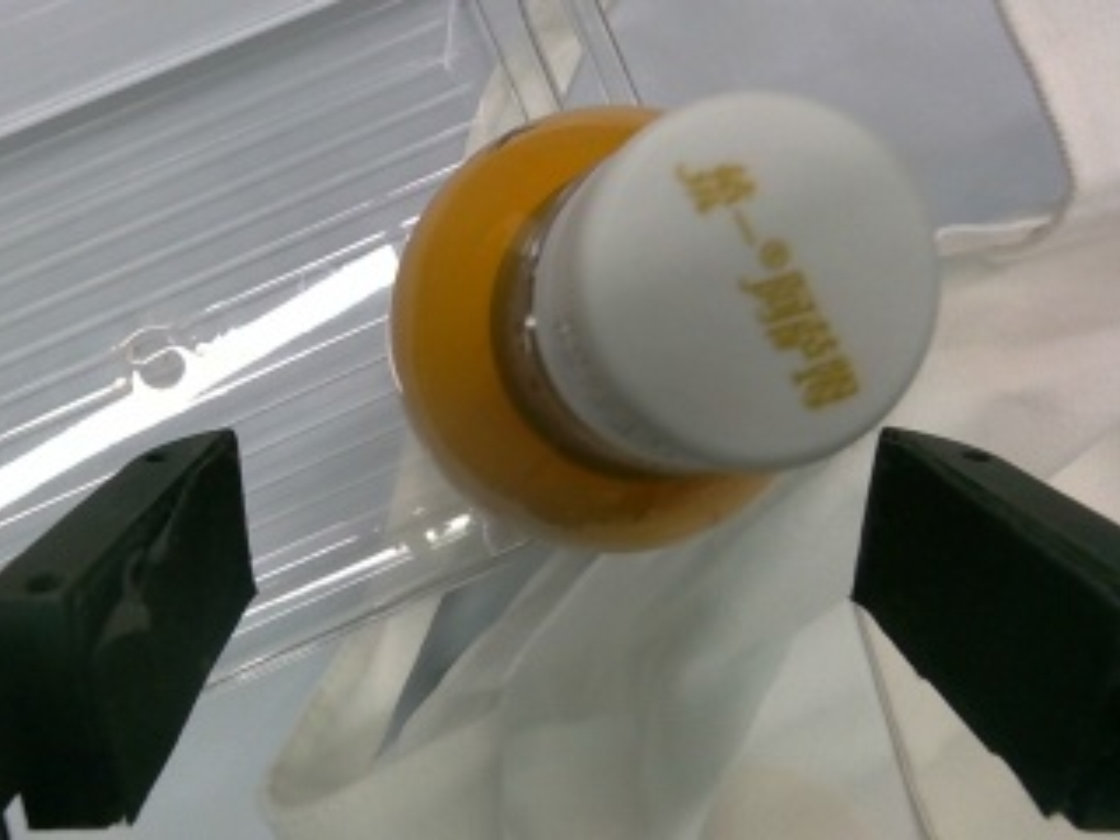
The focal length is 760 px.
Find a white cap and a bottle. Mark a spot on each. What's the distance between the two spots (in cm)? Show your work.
White cap: at (736, 285), depth ≈ 7.2 cm
Bottle: at (670, 285), depth ≈ 7.2 cm
Difference across the image ≈ 0.6 cm
Depth difference = 7.2 - 7.2 = 0.0 cm
Distance = √(difference across the image² + depth difference²) = √(0.6² + 0.0²) = 0.6 cm
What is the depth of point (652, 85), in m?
0.227
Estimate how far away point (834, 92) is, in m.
0.232
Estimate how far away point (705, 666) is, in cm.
16.9
